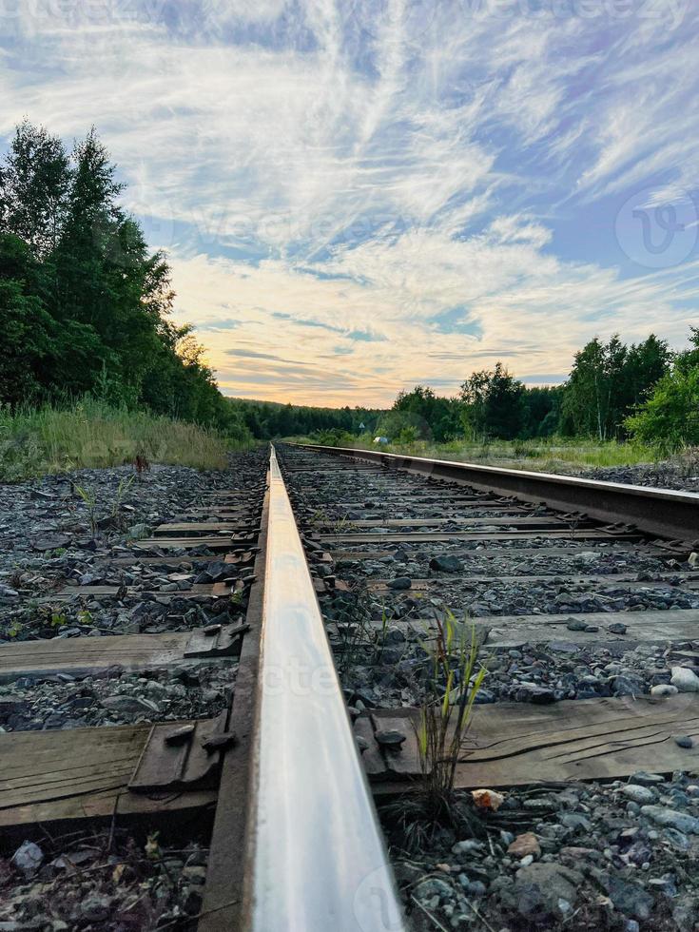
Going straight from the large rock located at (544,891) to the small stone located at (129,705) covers 0.53 m.
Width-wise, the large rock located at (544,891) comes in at 0.06 m.
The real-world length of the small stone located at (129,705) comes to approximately 0.07 m.
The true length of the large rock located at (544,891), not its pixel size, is 0.09 m.
